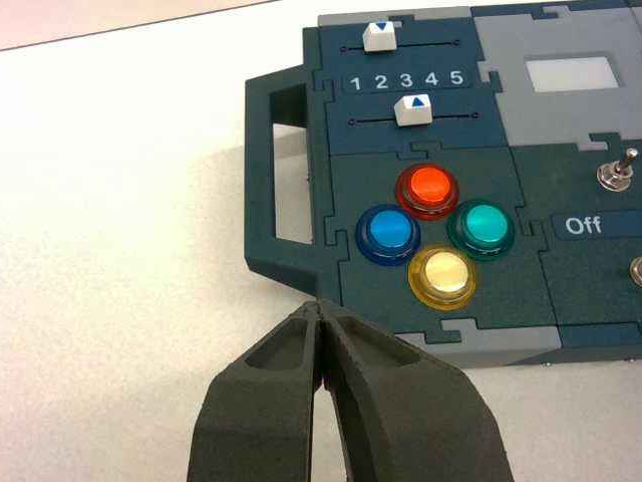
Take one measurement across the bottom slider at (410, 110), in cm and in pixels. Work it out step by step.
Physical size: about 2.0 cm
Opposite edges: (395, 112), (432, 108)
Apparent size = sqrt((432 - 395)^2 + (112 - 108)^2) = 37 px
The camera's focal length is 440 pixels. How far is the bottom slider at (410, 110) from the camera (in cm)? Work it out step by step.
Depth = focal length * physical size / apparent size = 440 * 2.0 / 37 = 23.8 cm
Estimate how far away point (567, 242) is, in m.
0.217
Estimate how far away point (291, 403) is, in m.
0.076
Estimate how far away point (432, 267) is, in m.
0.209
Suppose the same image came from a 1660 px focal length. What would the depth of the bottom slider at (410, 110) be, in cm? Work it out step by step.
Depth = focal length * physical size / apparent size = 1660 * 2.0 / 37 = 89.7 cm
